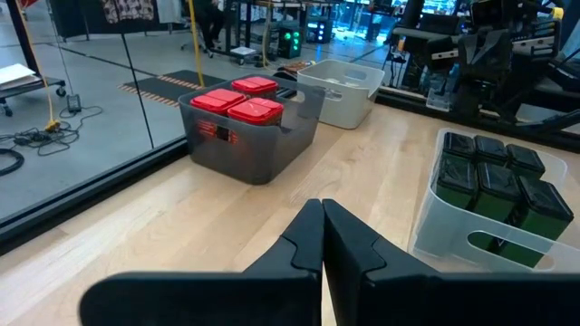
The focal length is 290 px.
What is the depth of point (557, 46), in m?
0.422
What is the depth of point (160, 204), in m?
0.303
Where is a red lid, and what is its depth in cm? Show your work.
Pixel: (248, 112)
Edges: (229, 109), (274, 115)
Span in pixels = sqrt((274 - 229)^2 + (115 - 109)^2) = 45 px
True span: about 5.2 cm
Distance from the camera = focal length * true span / span in pixels = 290 * 5.2 / 45 = 33.5 cm
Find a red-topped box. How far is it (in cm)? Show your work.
Pixel: (256, 86)
Edges: (232, 84), (276, 89)
Span in pixels = sqrt((276 - 232)^2 + (89 - 84)^2) = 44 px
True span: about 6.9 cm
Distance from the camera = focal length * true span / span in pixels = 290 * 6.9 / 44 = 45.5 cm
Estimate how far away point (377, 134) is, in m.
0.531
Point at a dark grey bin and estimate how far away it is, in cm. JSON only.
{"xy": [250, 159], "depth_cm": 34.1}
